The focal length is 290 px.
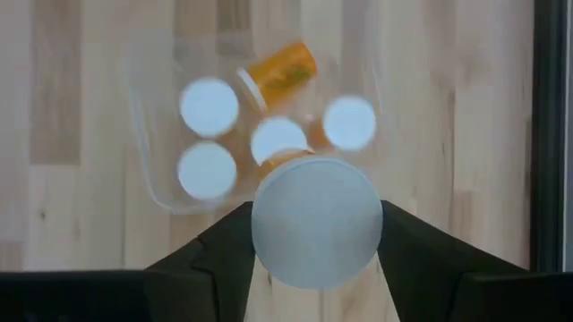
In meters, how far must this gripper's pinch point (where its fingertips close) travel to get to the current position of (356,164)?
0.215

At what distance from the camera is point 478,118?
0.327 m

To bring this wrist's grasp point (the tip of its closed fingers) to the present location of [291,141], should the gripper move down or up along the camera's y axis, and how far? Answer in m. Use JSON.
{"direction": "up", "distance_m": 0.035}

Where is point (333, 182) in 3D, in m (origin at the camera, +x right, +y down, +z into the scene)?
(0.015, 0.007, 0.093)

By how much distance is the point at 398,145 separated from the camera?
0.318 meters

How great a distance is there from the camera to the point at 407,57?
31.7 centimetres

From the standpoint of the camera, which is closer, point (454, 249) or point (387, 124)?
point (454, 249)

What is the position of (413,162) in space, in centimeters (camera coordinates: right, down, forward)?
(13.9, 0.0, 32.0)

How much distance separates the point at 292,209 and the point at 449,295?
0.157 feet

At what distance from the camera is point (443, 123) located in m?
0.323

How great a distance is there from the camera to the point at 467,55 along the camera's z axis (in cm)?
32.5

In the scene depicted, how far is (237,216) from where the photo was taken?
8.9 cm

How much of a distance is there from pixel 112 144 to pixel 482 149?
0.398 metres

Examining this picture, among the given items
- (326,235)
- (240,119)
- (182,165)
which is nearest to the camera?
(326,235)

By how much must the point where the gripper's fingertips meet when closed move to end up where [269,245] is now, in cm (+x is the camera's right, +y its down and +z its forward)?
(-1.6, 0.9, -1.5)

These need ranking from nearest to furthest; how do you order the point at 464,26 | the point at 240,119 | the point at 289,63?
1. the point at 289,63
2. the point at 240,119
3. the point at 464,26

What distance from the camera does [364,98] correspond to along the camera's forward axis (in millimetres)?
313

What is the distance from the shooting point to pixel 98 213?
28.6 centimetres

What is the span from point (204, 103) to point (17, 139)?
203 mm

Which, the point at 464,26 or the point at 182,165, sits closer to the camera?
the point at 182,165

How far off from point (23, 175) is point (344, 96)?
329 mm

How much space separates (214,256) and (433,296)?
0.051 metres

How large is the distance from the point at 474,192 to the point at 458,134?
0.069 metres

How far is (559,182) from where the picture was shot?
320 mm

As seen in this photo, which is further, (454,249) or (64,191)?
(64,191)

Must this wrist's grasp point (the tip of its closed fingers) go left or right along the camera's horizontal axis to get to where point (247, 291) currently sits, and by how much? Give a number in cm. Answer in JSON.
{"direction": "left", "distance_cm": 2.3}

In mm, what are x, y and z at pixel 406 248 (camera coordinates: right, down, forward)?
(32, 23, 78)
